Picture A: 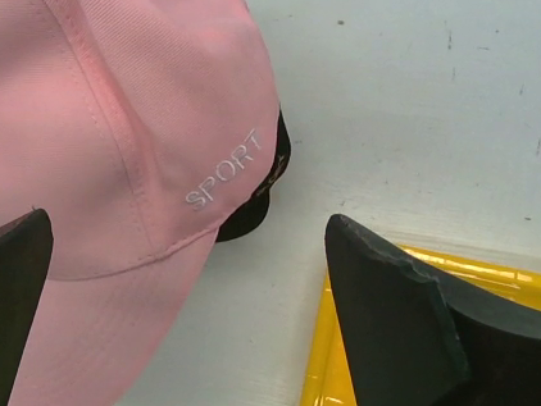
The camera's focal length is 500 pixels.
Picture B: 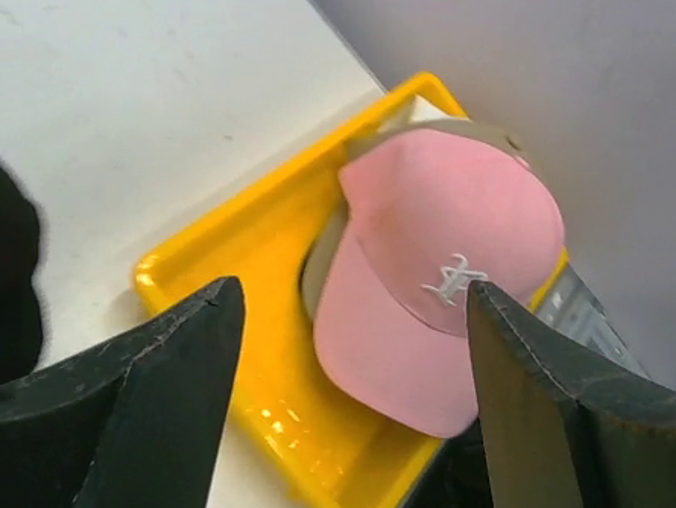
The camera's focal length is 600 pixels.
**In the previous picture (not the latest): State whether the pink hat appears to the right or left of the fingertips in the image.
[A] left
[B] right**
A

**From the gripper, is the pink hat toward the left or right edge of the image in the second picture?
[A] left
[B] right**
B

